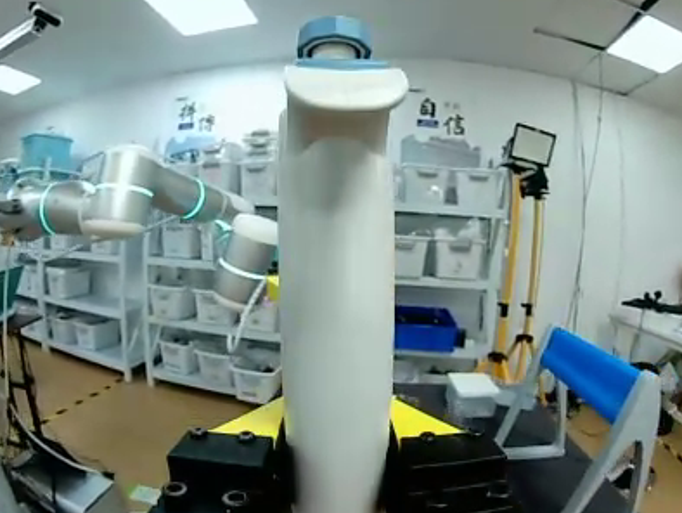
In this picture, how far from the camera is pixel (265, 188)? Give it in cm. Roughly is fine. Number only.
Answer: 219
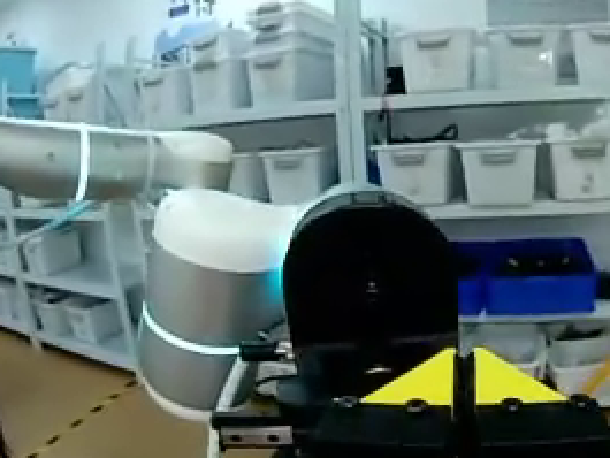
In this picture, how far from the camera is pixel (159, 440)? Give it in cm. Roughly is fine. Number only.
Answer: 204
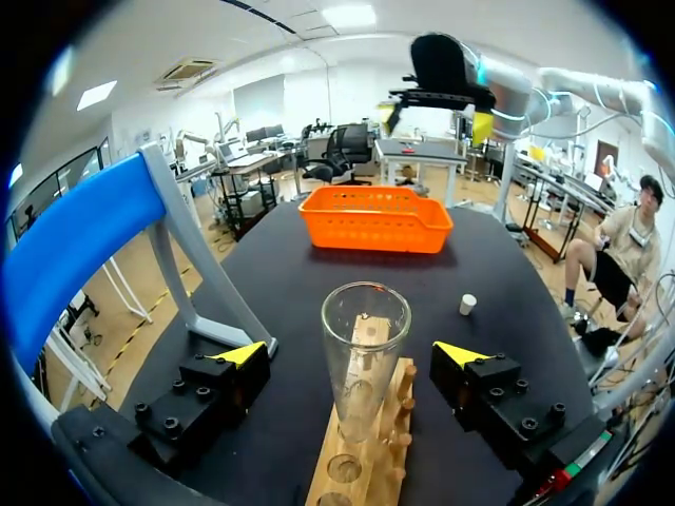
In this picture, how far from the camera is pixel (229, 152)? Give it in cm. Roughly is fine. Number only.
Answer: 173
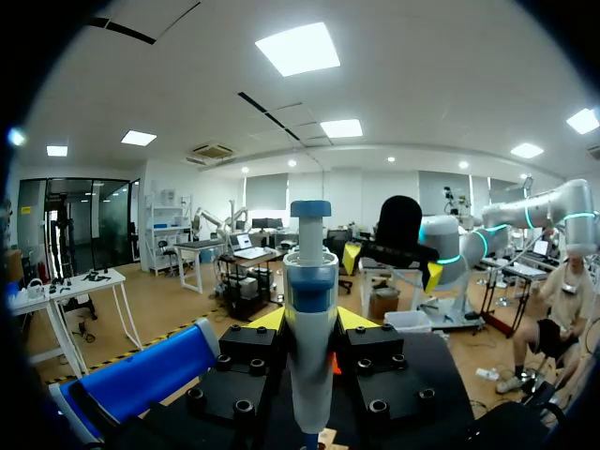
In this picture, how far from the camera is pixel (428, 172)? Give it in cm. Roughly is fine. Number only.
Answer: 454
